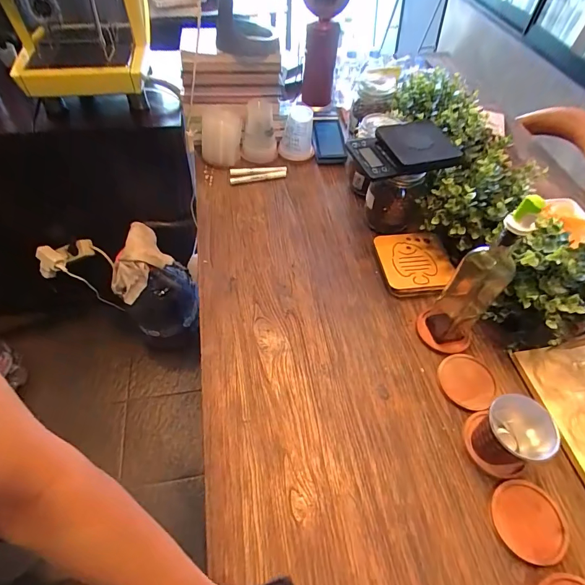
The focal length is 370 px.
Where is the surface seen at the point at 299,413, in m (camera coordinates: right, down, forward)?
(0.012, 0.192, 0.588)

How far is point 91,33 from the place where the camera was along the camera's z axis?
2.864 feet

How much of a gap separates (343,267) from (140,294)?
77.3cm

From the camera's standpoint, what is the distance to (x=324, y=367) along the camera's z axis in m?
0.639

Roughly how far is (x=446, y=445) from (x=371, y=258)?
395 mm

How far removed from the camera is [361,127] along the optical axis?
79.5 cm

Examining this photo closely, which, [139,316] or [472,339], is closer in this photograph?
[472,339]

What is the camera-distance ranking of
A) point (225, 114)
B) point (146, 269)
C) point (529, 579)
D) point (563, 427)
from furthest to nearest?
point (146, 269)
point (225, 114)
point (563, 427)
point (529, 579)

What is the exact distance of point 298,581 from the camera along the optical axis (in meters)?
0.462

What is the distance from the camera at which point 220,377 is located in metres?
0.620

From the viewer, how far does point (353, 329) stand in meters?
0.684

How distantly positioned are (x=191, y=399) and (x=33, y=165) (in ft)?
3.068

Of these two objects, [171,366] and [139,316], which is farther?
[171,366]

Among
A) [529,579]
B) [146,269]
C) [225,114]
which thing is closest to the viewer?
[529,579]

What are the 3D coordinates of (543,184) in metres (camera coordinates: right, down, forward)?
(0.640, -0.274, 0.940)

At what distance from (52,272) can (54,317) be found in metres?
0.186

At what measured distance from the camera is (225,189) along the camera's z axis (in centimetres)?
91.1

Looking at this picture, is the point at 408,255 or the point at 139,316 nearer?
the point at 408,255

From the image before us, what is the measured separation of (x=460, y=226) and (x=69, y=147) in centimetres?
106.4

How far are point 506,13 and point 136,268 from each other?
7.574ft

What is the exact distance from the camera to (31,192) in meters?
1.155

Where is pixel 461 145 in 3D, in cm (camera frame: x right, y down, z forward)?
(34.0, -29.5, 74.3)

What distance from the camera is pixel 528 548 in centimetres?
48.9
